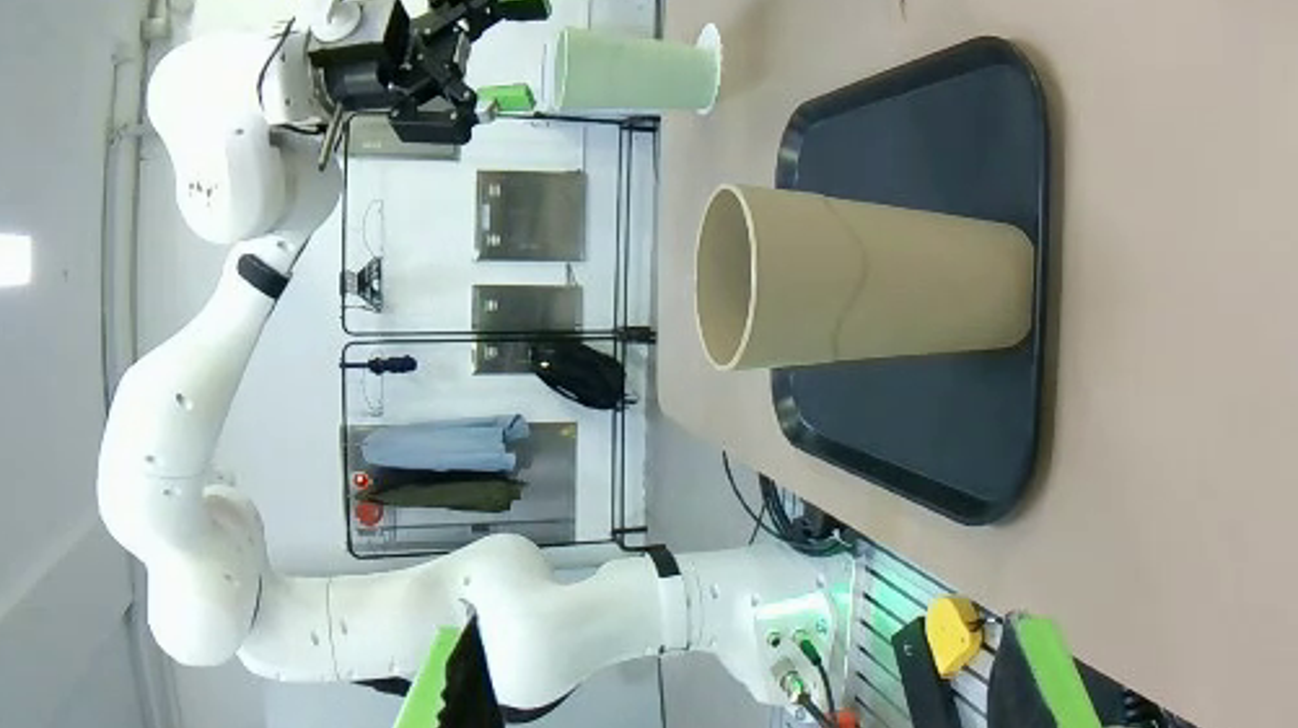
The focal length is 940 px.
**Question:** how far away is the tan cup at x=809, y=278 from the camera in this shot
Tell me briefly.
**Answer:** Maybe 0.397 m.

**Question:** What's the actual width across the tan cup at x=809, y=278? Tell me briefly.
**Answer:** Close to 0.072 m.

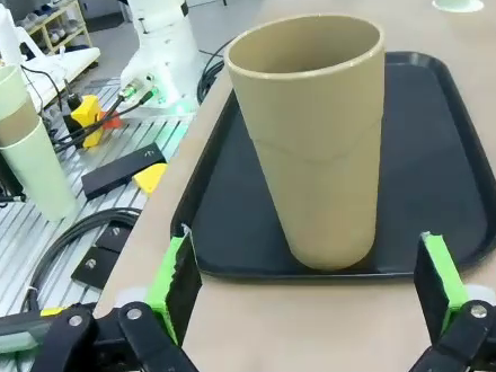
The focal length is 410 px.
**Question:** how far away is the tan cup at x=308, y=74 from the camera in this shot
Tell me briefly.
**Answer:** Maybe 0.181 m.

